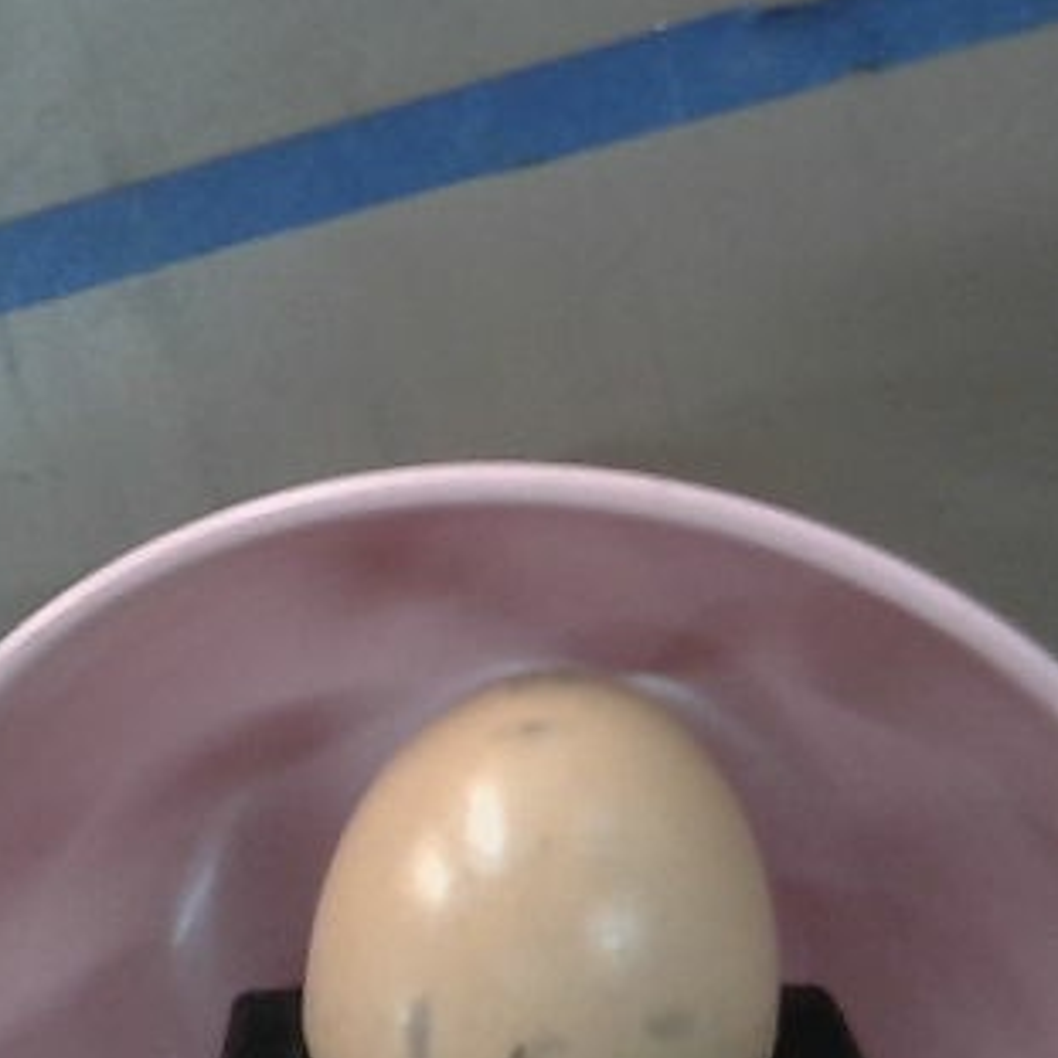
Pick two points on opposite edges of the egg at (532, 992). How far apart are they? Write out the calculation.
Real size ≈ 4.1 cm
Opposite edges: (307, 951), (772, 1036)
Apparent size = √((772 − 307)² + (1036 − 951)²) = 473 px
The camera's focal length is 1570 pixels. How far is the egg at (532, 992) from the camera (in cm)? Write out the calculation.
Distance = focal length × real size ÷ apparent size = 1570 × 4.1 ÷ 473 = 13.6 cm
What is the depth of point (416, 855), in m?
0.137
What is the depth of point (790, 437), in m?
0.172
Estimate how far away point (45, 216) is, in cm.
18.3
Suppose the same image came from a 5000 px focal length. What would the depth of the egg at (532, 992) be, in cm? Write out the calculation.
Distance = focal length × real size ÷ apparent size = 5000 × 4.1 ÷ 473 = 43.3 cm
